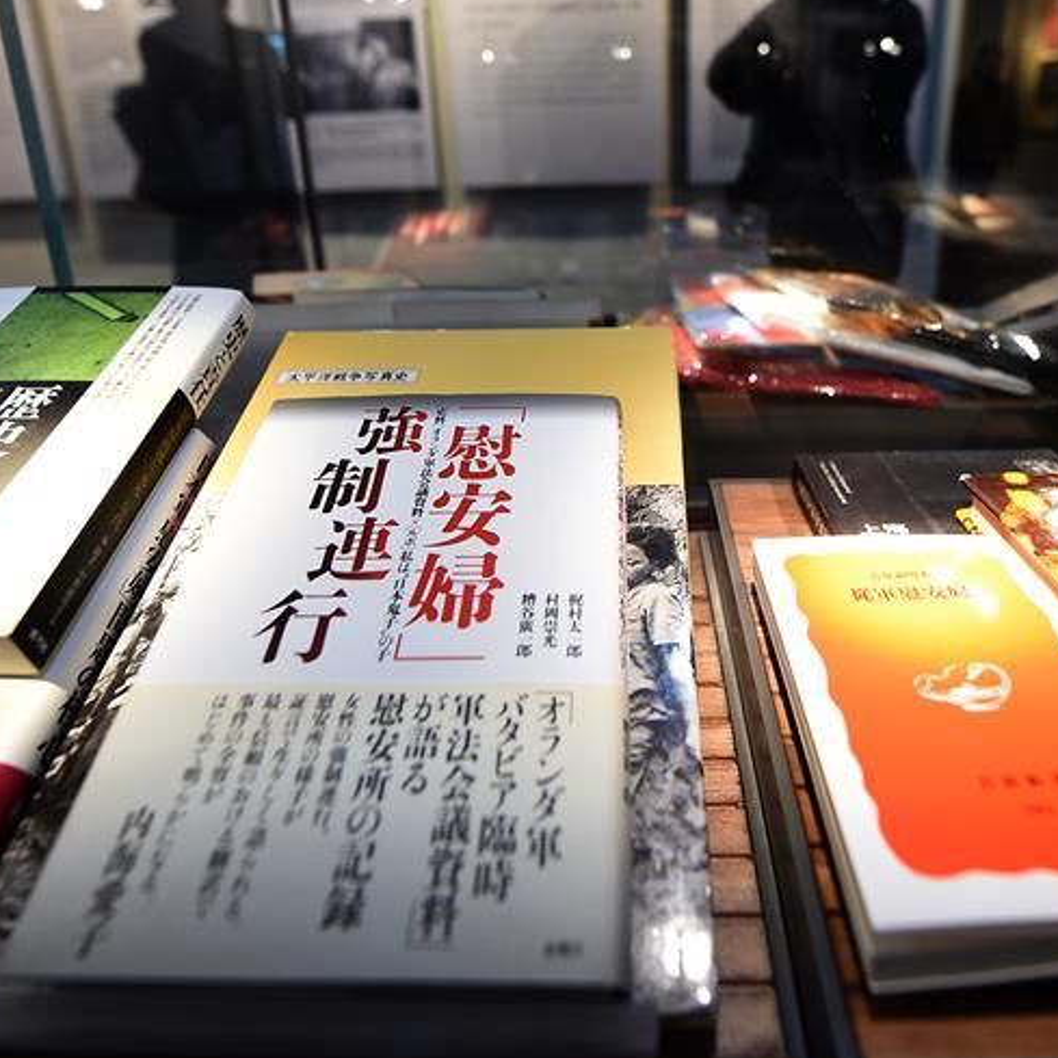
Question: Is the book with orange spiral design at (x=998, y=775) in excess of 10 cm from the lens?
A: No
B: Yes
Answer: B

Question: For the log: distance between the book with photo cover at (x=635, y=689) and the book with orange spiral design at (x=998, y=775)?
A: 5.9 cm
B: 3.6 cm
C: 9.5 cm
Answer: C

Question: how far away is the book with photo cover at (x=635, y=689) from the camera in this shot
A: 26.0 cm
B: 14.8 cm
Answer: A

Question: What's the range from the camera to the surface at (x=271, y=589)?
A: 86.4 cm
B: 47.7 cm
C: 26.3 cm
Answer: C

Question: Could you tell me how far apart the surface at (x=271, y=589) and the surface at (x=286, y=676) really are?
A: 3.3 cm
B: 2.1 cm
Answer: A

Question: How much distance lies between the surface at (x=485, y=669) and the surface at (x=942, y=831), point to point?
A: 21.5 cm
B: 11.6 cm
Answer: B

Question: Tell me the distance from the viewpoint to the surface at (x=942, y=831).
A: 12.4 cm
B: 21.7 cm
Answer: B

